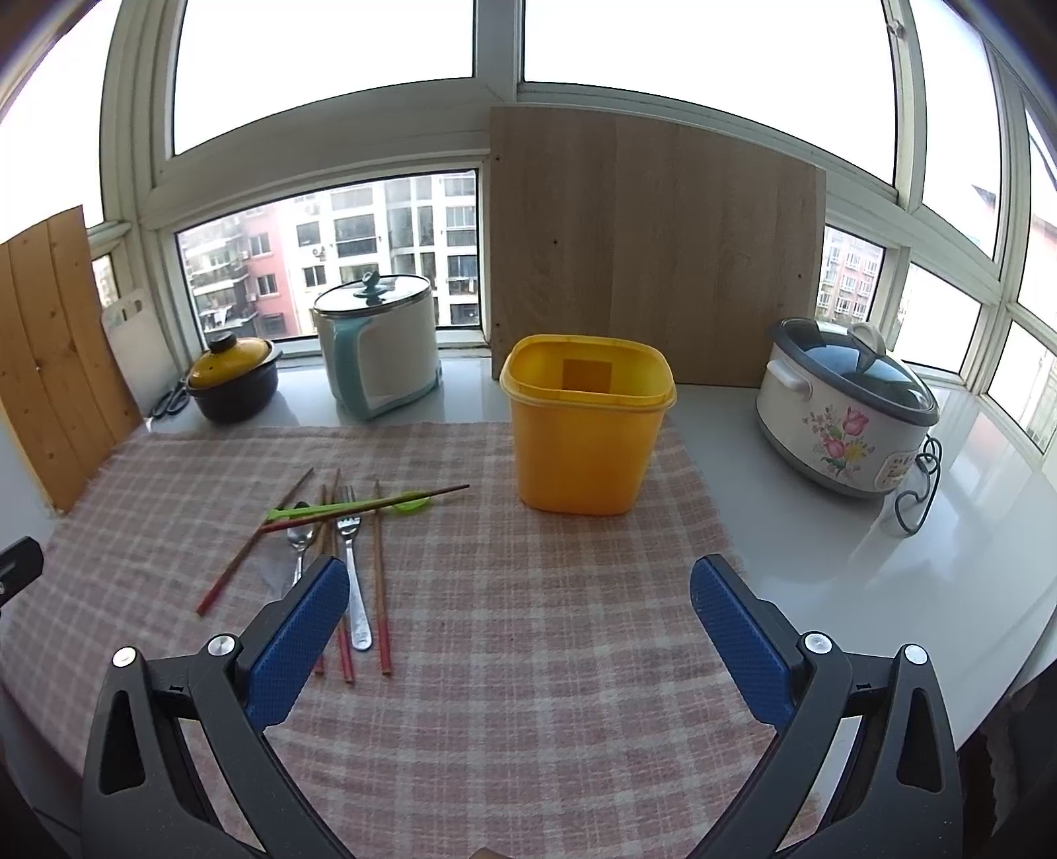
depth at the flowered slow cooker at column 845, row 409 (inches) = 13
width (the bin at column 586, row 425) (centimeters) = 12
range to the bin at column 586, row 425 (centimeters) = 31
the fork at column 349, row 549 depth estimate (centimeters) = 34
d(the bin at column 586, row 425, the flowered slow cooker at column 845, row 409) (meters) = 0.30
